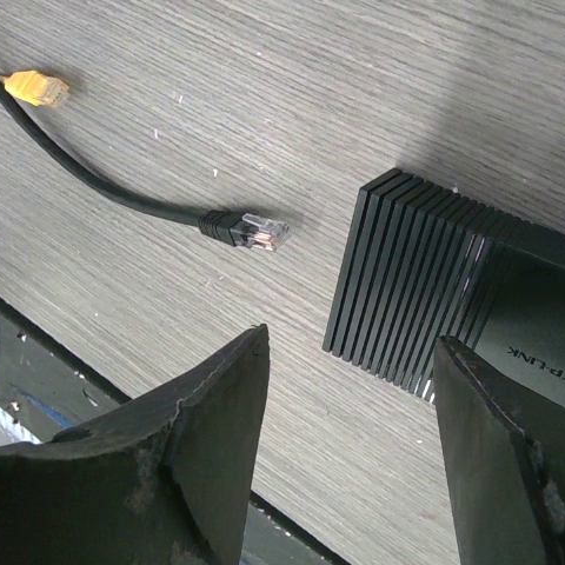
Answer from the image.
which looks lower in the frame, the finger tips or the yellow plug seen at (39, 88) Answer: the finger tips
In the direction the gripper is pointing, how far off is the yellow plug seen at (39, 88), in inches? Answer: ~5.2 inches
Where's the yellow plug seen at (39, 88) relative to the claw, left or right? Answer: left
